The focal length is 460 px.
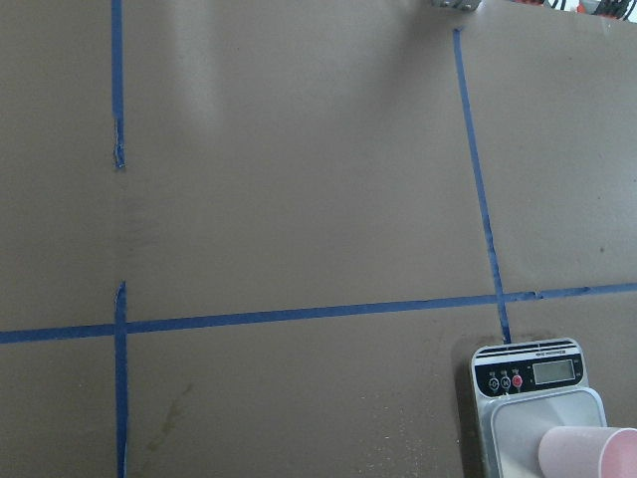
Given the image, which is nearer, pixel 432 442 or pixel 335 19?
pixel 432 442

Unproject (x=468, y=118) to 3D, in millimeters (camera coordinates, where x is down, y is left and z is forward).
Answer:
(-142, -171, 531)

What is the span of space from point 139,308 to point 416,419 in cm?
27.7

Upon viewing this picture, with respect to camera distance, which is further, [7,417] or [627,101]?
[627,101]

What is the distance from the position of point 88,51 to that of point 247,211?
0.21 m

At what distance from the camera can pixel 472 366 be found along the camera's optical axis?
17.83 inches

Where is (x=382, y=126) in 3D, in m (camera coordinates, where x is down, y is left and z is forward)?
(-0.124, -0.069, 0.500)

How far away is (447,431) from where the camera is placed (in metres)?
0.45

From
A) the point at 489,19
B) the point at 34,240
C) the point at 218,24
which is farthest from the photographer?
the point at 489,19

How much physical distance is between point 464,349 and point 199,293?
26.9 centimetres

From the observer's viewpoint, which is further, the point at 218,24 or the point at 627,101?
the point at 627,101

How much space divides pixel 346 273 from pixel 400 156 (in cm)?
14.3

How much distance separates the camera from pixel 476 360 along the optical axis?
1.493ft

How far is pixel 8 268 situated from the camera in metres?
0.38

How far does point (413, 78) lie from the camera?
0.52m

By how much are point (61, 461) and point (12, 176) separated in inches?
9.46

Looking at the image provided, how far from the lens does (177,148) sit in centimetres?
43.9

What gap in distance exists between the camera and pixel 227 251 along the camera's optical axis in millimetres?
431

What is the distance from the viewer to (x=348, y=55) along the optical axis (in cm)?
50.8

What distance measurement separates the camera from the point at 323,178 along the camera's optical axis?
1.545 ft

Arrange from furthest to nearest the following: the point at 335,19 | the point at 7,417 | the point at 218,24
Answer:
the point at 335,19 > the point at 218,24 > the point at 7,417

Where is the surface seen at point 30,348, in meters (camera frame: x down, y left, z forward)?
(0.087, 0.235, 0.376)

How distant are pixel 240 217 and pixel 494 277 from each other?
27.5 cm
